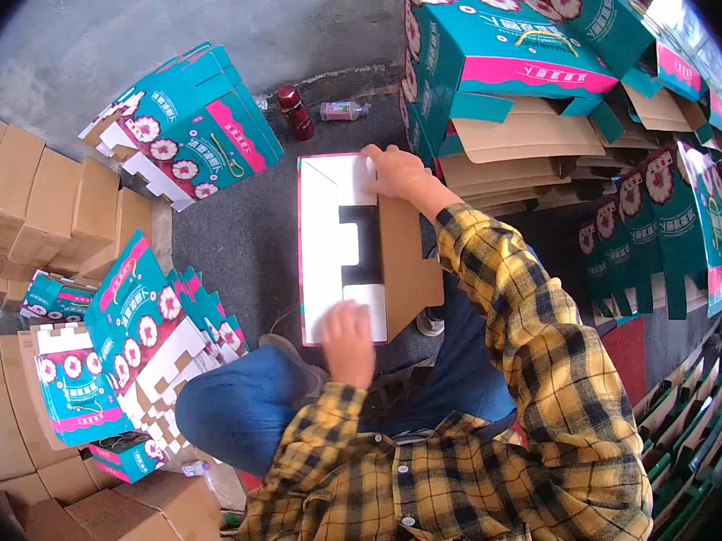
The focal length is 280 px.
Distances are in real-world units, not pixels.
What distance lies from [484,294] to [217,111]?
782mm

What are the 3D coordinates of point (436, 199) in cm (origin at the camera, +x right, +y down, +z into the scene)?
(9.5, -8.8, 33.1)

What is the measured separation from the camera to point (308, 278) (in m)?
0.449

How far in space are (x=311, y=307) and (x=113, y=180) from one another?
1080mm

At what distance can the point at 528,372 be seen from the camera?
210 mm

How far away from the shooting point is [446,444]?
290 mm

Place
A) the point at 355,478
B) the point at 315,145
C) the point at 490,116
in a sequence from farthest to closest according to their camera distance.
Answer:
the point at 315,145, the point at 490,116, the point at 355,478

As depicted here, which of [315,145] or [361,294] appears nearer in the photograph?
[361,294]

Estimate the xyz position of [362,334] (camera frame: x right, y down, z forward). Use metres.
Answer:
(0.002, 0.090, 0.386)

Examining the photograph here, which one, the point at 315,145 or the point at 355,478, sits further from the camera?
the point at 315,145

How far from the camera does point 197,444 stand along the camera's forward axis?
0.321 m

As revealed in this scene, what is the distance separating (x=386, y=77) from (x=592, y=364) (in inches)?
39.80

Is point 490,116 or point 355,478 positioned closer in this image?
point 355,478

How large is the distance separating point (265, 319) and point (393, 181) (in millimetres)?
624

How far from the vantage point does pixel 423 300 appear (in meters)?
0.399

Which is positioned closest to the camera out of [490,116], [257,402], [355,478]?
[355,478]

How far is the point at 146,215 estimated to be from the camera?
92.1 cm

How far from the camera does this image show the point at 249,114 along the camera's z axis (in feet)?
2.174

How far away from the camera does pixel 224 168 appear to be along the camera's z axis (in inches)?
32.12

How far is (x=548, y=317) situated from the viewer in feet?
0.704

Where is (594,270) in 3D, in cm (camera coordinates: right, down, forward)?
(78.2, 0.2, 68.7)

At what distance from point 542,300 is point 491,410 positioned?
0.240 meters

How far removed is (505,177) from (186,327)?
2.759 feet
